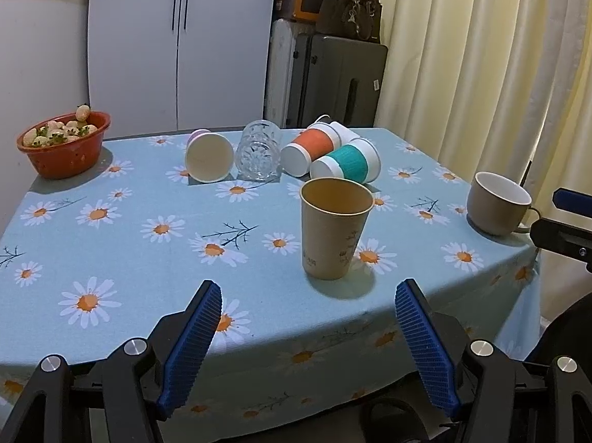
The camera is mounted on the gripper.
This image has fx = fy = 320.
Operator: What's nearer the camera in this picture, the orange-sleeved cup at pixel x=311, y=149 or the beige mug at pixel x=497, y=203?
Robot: The beige mug is nearer.
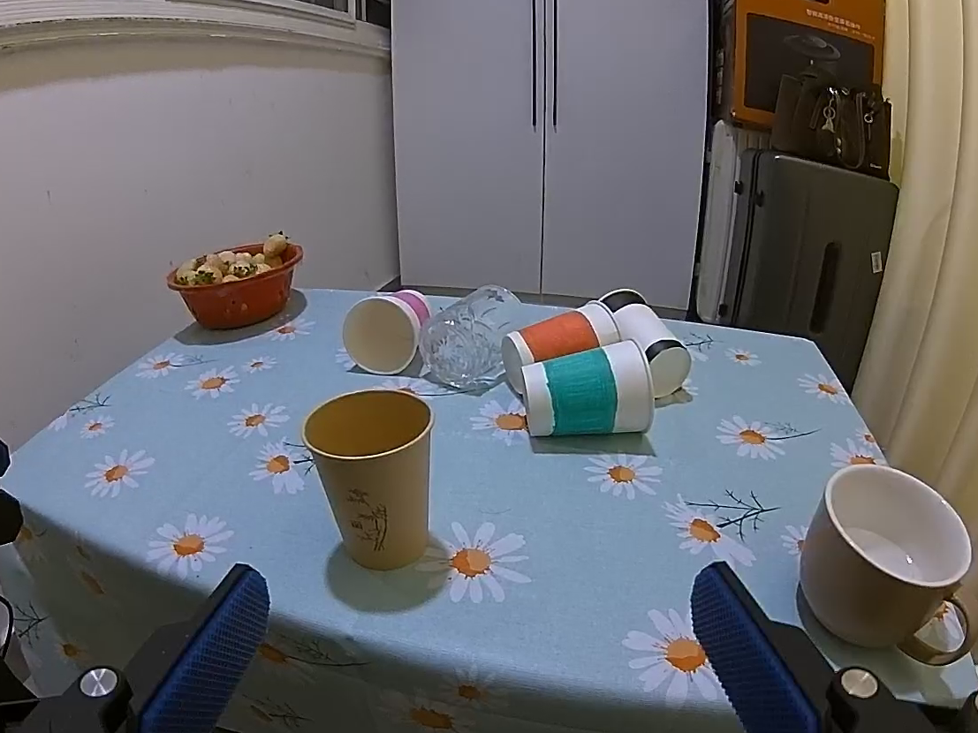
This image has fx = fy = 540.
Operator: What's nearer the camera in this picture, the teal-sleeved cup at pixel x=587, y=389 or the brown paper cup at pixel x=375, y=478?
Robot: The brown paper cup is nearer.
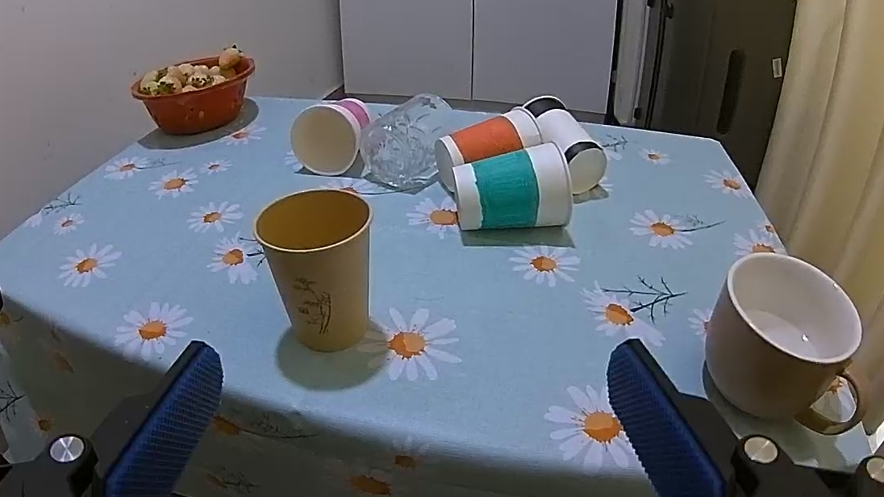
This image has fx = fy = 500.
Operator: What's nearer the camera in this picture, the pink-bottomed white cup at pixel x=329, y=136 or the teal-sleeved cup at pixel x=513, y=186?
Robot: The teal-sleeved cup is nearer.
